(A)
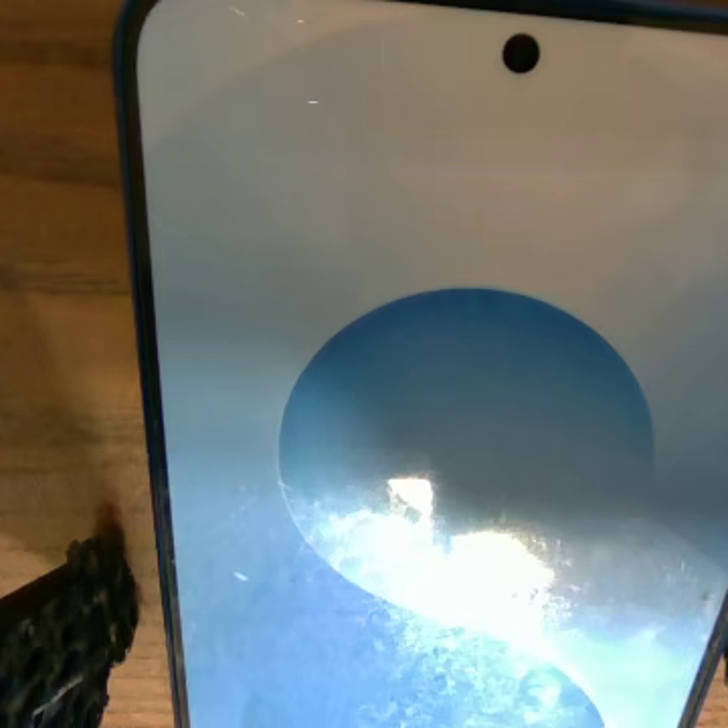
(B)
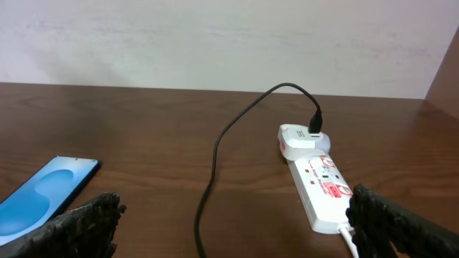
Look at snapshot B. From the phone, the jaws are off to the right as seen in the photo.
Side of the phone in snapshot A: right.
